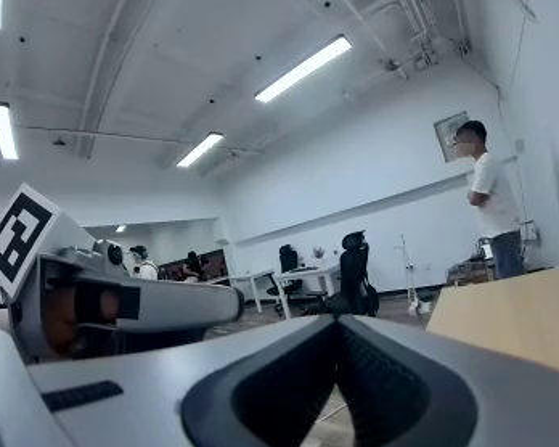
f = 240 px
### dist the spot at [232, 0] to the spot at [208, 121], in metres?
approx. 1.997 m

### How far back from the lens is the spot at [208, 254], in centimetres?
approx. 617.8 cm

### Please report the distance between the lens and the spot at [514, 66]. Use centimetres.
approx. 115.3 cm

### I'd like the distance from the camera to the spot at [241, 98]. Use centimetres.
approx. 317.9 cm

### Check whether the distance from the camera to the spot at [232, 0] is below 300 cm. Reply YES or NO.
YES

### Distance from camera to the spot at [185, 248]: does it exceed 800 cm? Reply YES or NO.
NO

